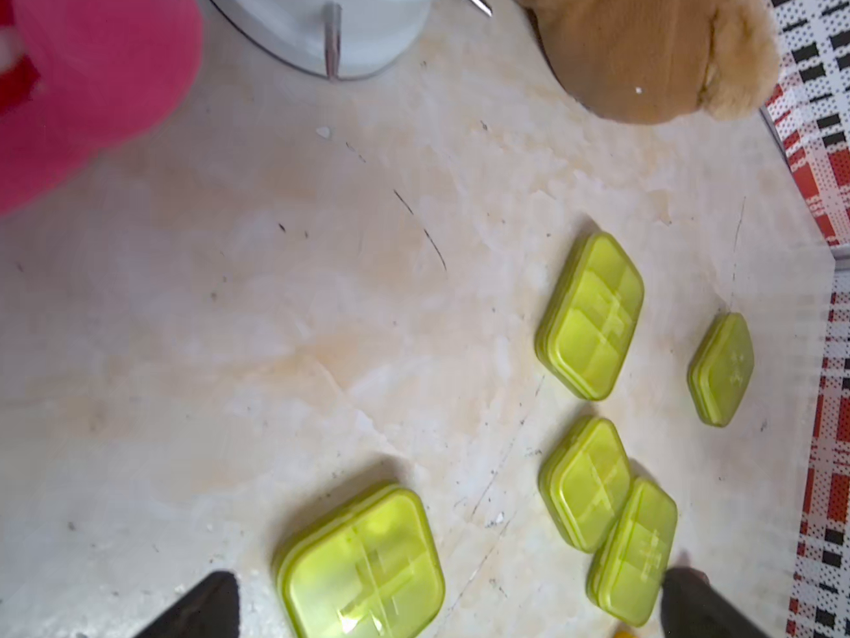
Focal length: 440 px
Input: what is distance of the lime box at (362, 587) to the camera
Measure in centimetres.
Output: 19.5 centimetres
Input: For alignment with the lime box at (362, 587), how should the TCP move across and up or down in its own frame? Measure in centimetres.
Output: left: 3.7 centimetres / down: 9.0 centimetres
